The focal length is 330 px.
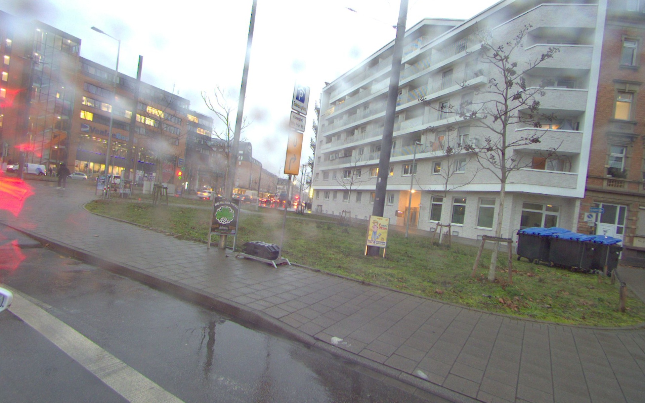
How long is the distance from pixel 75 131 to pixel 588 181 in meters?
93.8

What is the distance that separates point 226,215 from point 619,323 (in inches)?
322

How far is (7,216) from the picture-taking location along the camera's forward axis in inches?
369

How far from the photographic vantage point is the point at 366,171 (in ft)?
141

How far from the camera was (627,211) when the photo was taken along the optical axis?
2291 centimetres

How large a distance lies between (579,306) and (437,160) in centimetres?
2569

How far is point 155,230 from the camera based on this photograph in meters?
9.76

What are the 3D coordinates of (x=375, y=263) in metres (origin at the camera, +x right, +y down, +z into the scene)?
(1.43, 1.41, 9.12)

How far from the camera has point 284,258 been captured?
7.47m

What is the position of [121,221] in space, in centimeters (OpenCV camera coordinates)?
(-658, 33, 1075)

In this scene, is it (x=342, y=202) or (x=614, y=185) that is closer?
(x=614, y=185)

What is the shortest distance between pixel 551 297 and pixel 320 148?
52.6m

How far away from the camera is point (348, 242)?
12.8 m

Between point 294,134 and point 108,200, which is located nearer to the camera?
point 294,134

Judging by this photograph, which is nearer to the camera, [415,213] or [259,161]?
[259,161]

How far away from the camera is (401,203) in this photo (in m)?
36.8

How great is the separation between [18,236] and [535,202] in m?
28.2

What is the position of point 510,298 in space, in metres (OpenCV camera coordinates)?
(3.77, 1.70, 6.70)

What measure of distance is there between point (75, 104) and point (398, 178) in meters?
78.7

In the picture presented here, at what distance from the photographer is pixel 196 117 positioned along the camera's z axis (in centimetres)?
1740

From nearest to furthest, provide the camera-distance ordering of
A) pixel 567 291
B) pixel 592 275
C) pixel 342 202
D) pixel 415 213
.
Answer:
pixel 567 291 < pixel 592 275 < pixel 415 213 < pixel 342 202

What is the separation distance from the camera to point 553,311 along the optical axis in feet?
20.1

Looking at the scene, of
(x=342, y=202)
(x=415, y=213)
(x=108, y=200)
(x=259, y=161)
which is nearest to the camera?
(x=259, y=161)
